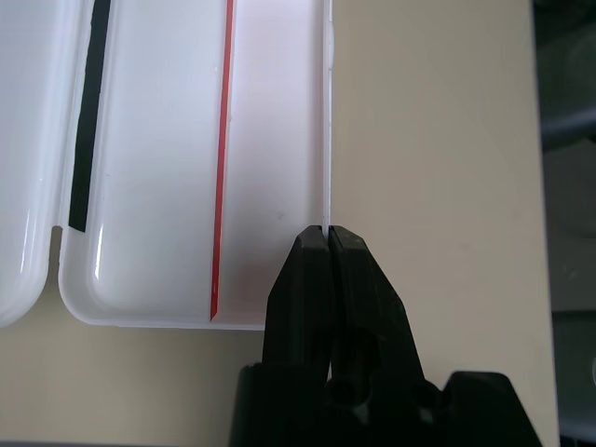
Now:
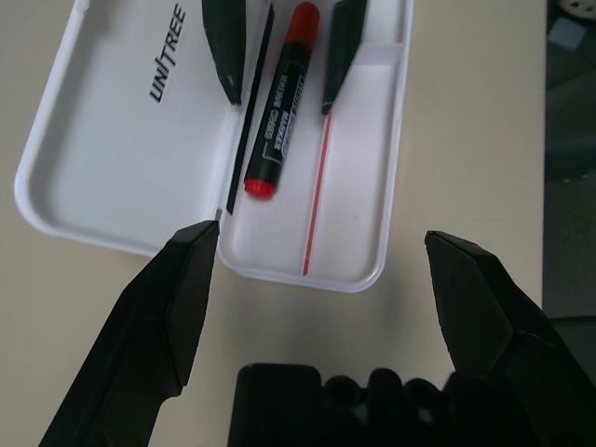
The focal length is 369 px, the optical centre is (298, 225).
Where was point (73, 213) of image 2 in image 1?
out of view
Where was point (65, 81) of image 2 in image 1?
out of view
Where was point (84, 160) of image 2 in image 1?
out of view
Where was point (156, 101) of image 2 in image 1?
out of view
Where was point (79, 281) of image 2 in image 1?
out of view
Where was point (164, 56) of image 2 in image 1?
out of view
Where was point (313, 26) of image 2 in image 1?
out of view
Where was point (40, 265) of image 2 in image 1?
out of view
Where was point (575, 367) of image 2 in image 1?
on the gripper
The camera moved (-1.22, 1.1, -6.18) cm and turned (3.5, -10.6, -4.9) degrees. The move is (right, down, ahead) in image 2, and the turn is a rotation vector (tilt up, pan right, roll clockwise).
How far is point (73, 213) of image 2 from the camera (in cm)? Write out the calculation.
Same point in image 1: out of view, so can't triangulate
Depth by eye ≈ 14.7 cm
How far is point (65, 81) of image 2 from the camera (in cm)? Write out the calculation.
Same point in image 1: out of view, so can't triangulate
Depth by eye ≈ 14.3 cm
